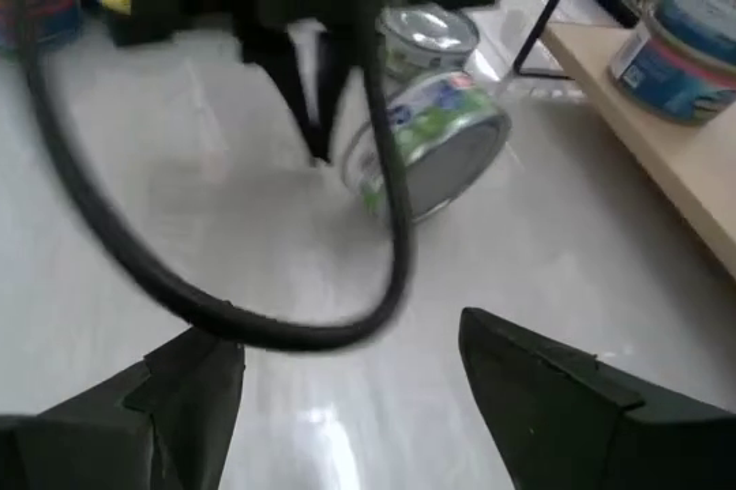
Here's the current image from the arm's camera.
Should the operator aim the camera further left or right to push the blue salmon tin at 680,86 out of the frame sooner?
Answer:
left
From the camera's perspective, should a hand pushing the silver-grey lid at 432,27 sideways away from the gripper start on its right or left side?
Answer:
left
